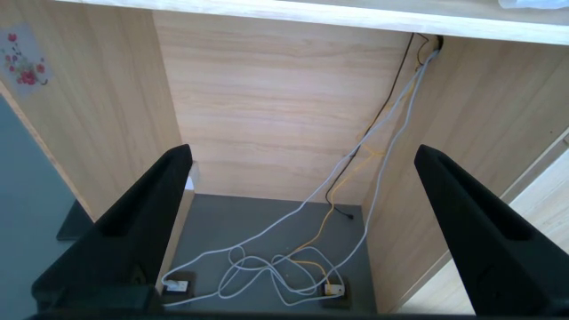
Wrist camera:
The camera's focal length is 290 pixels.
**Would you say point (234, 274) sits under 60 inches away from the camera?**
yep

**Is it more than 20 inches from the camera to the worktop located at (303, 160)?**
yep

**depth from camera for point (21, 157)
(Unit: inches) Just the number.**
48.6

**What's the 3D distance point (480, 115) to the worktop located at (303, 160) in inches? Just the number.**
22.3

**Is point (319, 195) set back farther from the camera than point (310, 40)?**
yep

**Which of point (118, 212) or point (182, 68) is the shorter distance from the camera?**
point (118, 212)

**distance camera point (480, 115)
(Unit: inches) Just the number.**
22.0

